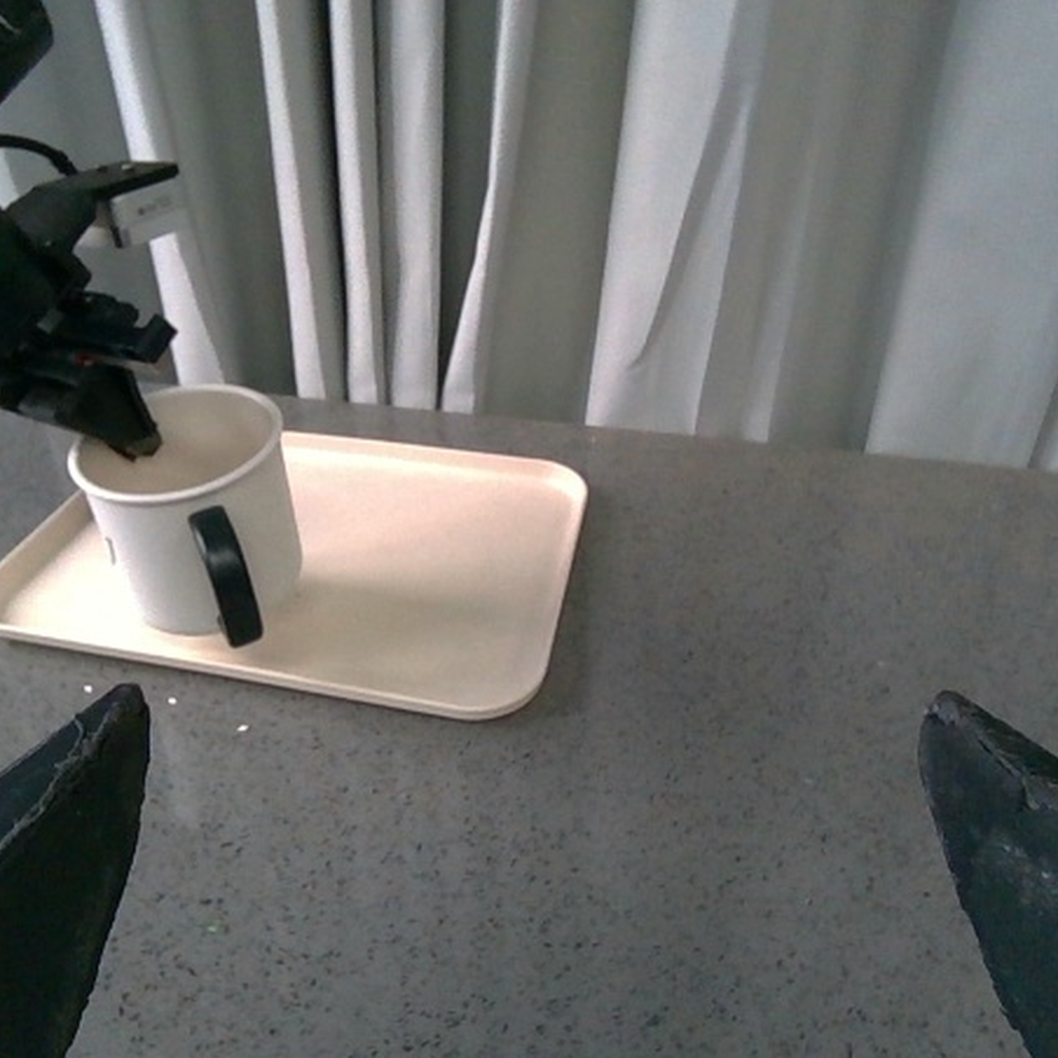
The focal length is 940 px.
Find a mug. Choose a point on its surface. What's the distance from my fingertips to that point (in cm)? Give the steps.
Where the fingertips would meet: at (532, 716), depth ≈ 10.0 cm
Mug: at (195, 520), depth ≈ 40.3 cm
Forward = object depth − fingertip depth = 40.3 − 10.0 = 30.3 cm
Right of the fingertips ≈ -12.2 cm
Down from the fingertips ≈ -1.7 cm
Total distance = √(forward² + right² + down²) = √(30.3² + (-12.2)² + (-1.7)²) = 32.7 cm
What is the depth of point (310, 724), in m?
0.426
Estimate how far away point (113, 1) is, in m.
0.572
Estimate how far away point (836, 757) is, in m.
0.407
